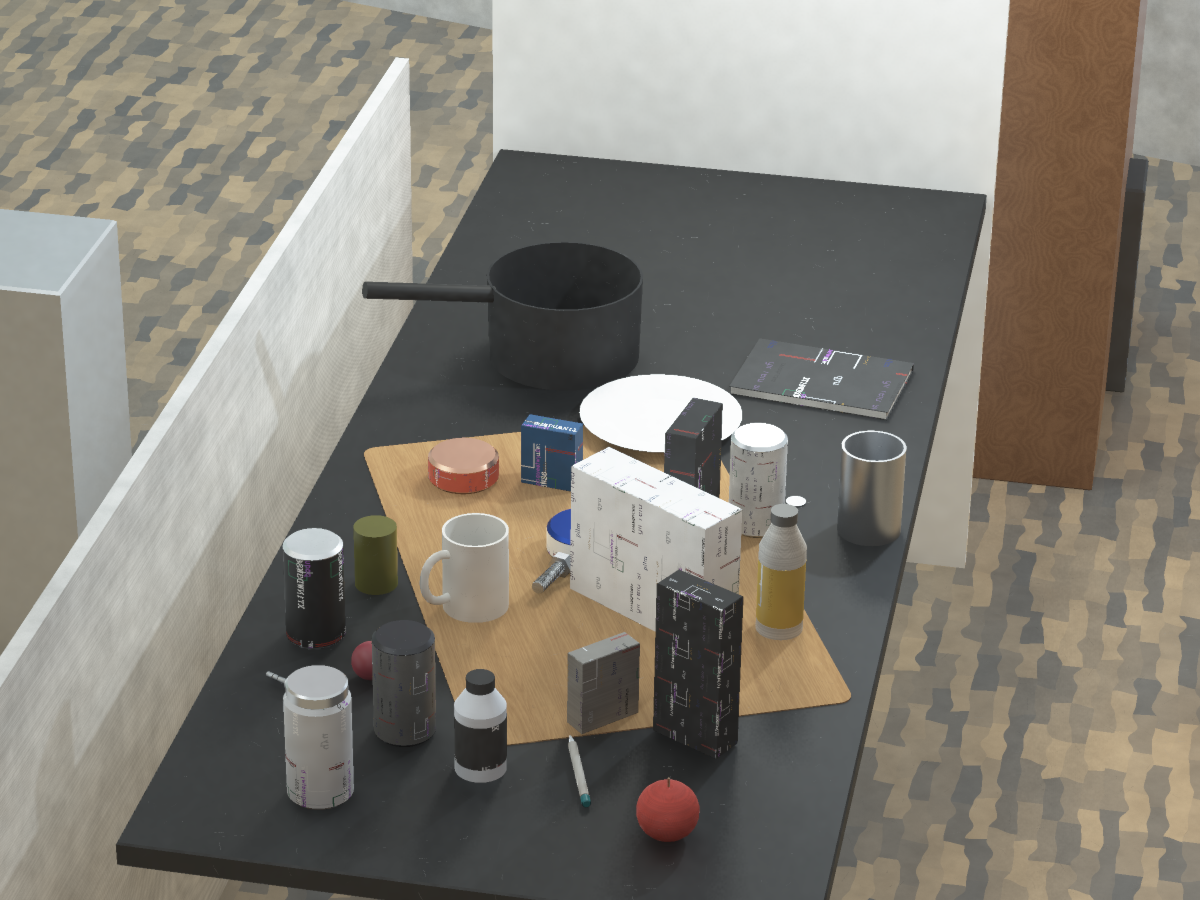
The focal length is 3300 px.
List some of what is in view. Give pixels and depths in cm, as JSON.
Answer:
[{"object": "box", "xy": [550, 451], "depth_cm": 394.5}, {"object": "jar", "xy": [318, 737], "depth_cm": 333.7}]

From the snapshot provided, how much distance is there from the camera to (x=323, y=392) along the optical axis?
14.884 ft

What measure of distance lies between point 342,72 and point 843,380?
271.6 centimetres

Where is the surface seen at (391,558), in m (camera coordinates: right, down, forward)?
(-0.236, 0.123, 3.741)

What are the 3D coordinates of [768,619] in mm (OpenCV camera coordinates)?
(187, 189, 3670)

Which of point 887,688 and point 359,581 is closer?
point 359,581

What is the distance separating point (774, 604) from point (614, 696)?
246 millimetres

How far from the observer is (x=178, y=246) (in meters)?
5.976

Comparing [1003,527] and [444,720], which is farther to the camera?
[1003,527]

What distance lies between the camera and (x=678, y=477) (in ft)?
12.230

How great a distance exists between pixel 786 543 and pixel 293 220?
1.019 metres

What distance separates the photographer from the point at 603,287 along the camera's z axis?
4.317 metres

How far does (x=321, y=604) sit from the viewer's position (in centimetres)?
362.1

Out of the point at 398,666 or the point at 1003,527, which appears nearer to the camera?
the point at 398,666

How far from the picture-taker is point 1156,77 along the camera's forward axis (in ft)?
20.673

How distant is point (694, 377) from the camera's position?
13.865ft

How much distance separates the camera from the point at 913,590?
4.972 m

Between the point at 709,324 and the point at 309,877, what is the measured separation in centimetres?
128.4
